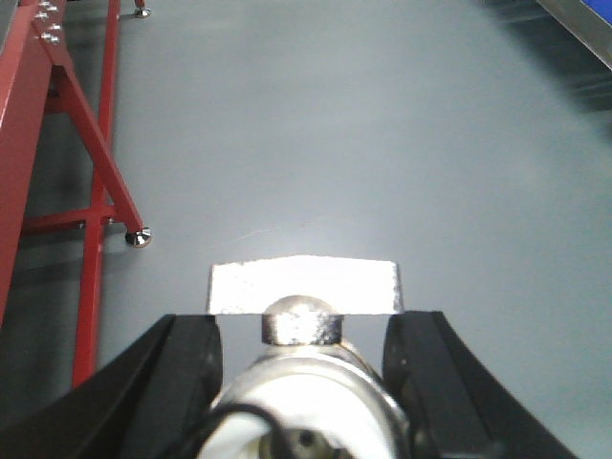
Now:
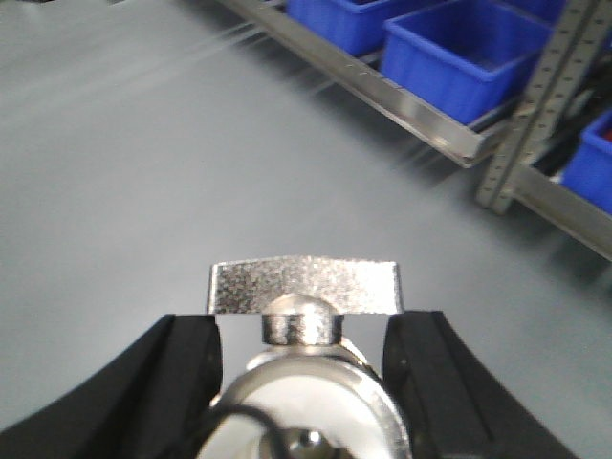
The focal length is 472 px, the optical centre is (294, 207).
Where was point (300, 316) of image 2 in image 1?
moved
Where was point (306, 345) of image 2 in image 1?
moved
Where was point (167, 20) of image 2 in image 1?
out of view
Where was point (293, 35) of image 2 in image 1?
out of view
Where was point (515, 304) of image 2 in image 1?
[509, 230]
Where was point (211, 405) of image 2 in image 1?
on the gripper
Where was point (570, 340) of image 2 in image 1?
[556, 262]
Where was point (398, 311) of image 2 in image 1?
on the gripper
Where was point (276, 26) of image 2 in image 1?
out of view
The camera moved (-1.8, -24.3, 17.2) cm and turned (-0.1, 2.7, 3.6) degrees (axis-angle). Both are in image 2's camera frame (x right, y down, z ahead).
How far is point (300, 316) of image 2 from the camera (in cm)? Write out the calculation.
Same point in image 1: it moved, so can't triangulate
Depth ≈ 11.9 cm
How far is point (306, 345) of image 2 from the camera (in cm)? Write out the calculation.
Same point in image 1: it moved, so can't triangulate
Depth ≈ 11.5 cm
